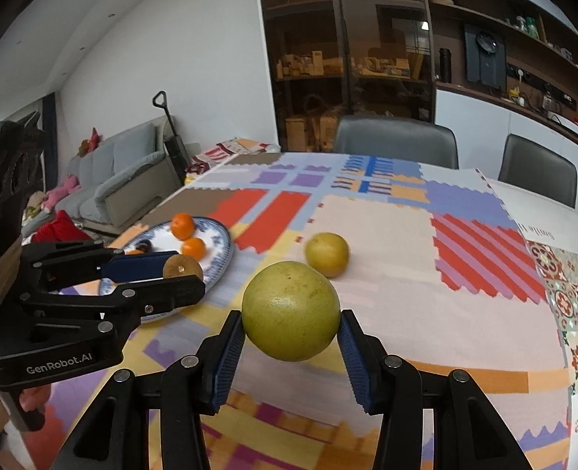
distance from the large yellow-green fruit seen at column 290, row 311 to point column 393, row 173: 501 mm.
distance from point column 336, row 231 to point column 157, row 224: 332 mm.
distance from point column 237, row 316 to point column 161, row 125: 2290 mm.
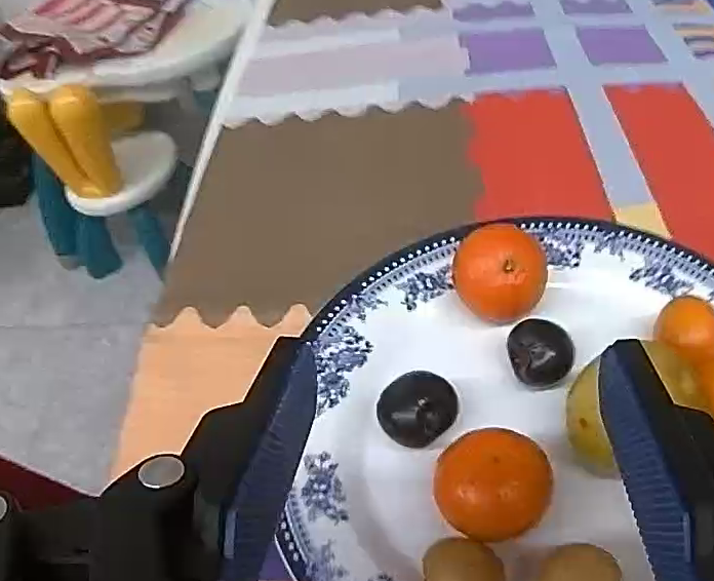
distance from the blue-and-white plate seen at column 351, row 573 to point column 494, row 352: 111 mm.
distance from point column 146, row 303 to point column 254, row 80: 969 mm.
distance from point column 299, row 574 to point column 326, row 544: 15 mm.
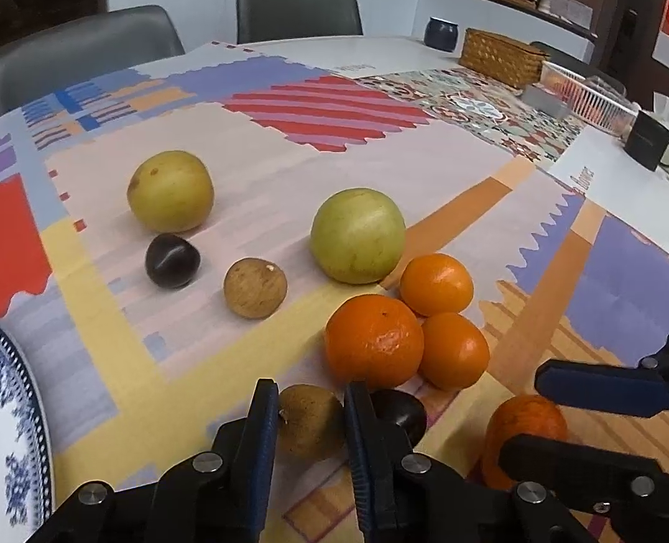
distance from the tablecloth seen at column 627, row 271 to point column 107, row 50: 762 mm.
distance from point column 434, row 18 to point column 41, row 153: 949 mm.
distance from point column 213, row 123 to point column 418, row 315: 266 mm.
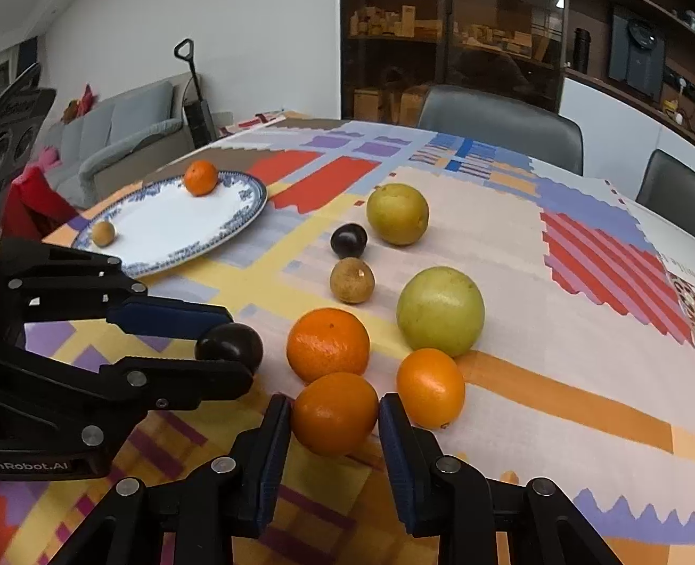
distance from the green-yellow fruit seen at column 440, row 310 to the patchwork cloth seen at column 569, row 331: 118 mm.
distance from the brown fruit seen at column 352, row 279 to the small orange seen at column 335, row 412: 100 mm.
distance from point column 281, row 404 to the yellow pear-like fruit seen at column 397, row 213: 168 mm.
